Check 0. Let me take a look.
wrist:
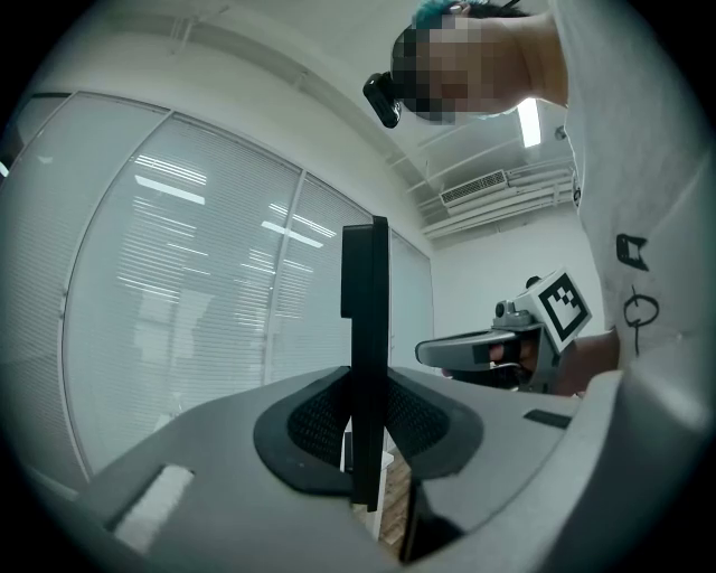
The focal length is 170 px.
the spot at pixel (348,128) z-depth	1.57 m
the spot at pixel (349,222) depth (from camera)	1.37 m
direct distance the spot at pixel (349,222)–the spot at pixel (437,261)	1.61 m
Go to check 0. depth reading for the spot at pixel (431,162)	1.81 m
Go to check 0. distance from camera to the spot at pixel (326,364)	1.01 m
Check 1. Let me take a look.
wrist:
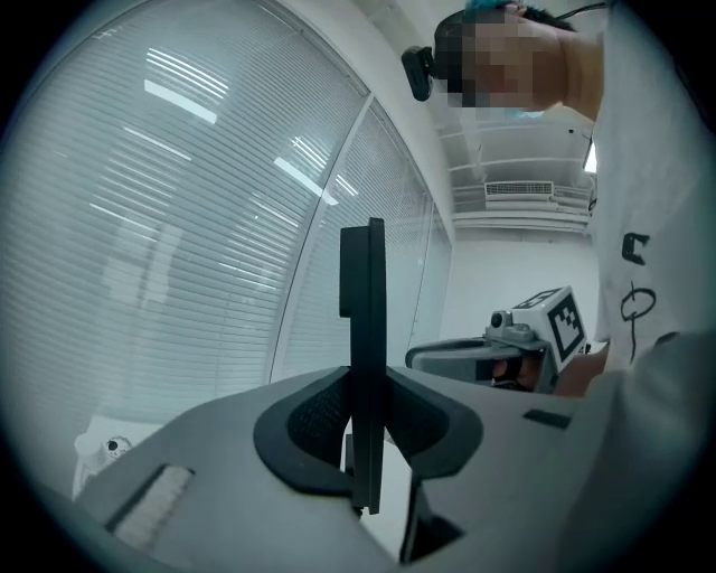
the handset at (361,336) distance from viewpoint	0.09 m
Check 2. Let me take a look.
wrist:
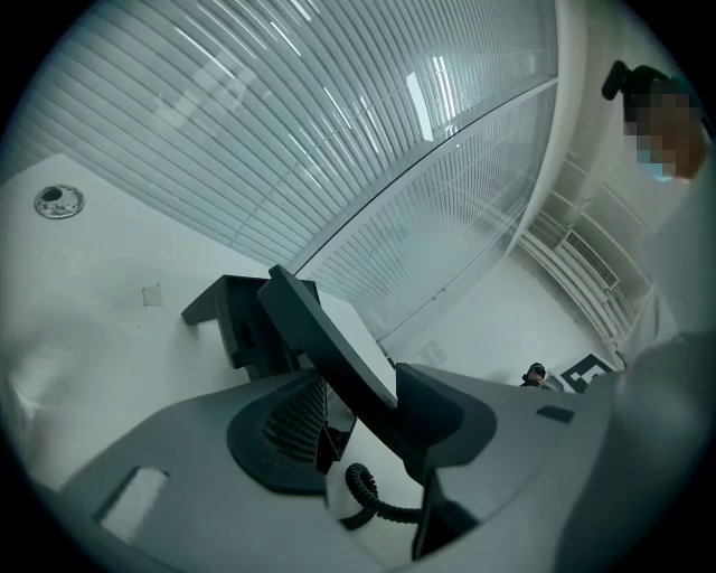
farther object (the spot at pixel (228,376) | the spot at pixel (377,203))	the spot at pixel (377,203)
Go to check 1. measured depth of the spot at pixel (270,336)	0.47 m
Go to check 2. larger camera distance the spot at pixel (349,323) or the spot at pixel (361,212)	the spot at pixel (349,323)
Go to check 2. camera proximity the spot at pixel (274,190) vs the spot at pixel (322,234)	the spot at pixel (274,190)
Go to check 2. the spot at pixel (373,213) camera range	0.37 m
